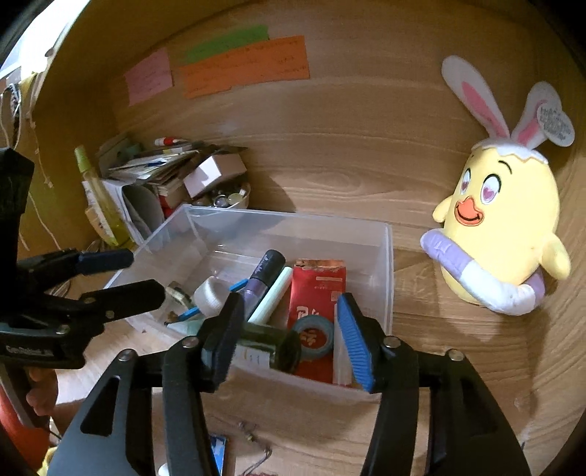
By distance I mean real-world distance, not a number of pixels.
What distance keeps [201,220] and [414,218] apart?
30.7 centimetres

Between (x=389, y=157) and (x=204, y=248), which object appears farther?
(x=204, y=248)

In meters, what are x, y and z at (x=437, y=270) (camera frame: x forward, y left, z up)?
(0.242, -0.190, -0.035)

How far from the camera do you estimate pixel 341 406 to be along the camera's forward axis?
0.149m

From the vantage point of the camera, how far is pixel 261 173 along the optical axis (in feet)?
1.155

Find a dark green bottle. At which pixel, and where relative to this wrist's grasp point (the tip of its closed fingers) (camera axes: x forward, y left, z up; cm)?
(271, 342), offset (1.7, 1.3, -3.2)

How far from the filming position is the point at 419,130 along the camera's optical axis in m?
0.224

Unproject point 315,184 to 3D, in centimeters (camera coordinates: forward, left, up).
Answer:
(33.3, -4.0, 8.9)

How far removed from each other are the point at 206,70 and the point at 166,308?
350mm

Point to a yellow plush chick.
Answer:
(502,219)

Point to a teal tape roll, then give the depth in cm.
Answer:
(314, 336), 18.4 cm

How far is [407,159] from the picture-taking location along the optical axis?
0.839ft

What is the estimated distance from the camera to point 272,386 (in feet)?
0.561

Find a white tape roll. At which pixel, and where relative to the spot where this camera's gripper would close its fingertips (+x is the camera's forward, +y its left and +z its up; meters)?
[208,293], offset (0.074, 0.077, -0.011)

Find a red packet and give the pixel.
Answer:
(318, 289)

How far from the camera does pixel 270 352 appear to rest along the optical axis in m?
0.137

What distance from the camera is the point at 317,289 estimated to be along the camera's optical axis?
0.714 feet

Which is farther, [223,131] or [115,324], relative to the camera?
[223,131]

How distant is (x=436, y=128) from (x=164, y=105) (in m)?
0.445

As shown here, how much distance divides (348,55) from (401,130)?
0.382 ft

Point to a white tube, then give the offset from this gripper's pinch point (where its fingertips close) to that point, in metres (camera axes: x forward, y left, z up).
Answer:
(338,347), offset (0.039, -0.040, -0.049)

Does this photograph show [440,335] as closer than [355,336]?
No

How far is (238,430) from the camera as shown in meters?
0.139
